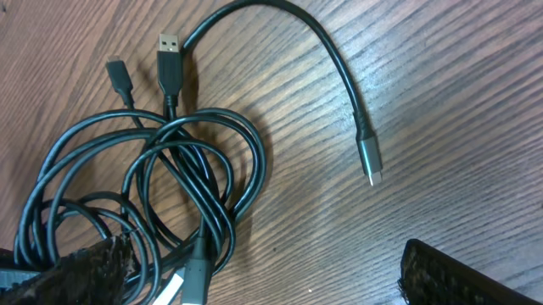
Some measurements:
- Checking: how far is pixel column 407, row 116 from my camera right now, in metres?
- Seen from the camera, pixel column 407, row 116 lies at a depth of 0.150 m.
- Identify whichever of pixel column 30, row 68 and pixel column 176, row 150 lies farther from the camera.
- Comparing pixel column 30, row 68 with pixel column 176, row 150, the object at greater depth is pixel column 30, row 68.
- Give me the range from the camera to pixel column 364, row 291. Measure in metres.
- Measured from the camera, pixel column 364, row 291 is 0.173 m away.
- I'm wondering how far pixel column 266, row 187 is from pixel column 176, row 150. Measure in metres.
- A straight line from pixel column 176, row 150 to pixel column 266, row 187 would be 0.064 m long.
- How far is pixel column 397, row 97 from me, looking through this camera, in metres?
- Pixel column 397, row 97 appears at a camera distance of 0.151 m.
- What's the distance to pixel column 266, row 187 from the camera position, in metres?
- The camera is separated from pixel column 266, row 187 by 0.188 m.
